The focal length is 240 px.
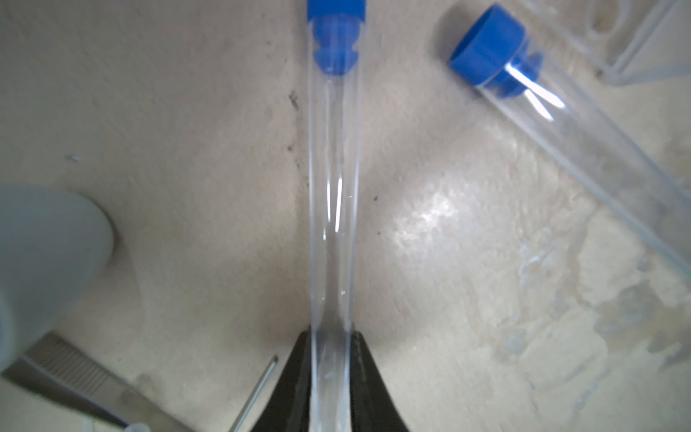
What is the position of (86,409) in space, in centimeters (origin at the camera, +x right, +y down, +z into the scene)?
(-9.6, 7.5, 9.5)

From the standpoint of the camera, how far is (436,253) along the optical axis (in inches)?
3.47

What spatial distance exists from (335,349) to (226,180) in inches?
2.80

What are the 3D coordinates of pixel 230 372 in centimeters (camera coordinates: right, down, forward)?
(-4.2, 6.4, 10.1)

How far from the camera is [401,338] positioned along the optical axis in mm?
97

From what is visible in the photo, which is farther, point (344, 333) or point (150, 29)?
point (344, 333)

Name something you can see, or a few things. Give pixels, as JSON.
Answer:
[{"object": "blue-capped test tube", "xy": [333, 224]}]

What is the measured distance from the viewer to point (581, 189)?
82 mm

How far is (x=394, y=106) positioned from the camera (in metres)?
0.076

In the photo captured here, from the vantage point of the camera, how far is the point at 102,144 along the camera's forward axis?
7.9 cm

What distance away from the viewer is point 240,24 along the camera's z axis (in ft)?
0.232

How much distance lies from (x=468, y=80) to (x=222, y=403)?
14.9 cm

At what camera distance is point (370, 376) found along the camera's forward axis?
0.069 metres

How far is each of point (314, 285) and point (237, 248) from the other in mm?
31

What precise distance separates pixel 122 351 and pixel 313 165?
10.7cm

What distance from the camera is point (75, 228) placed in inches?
2.78
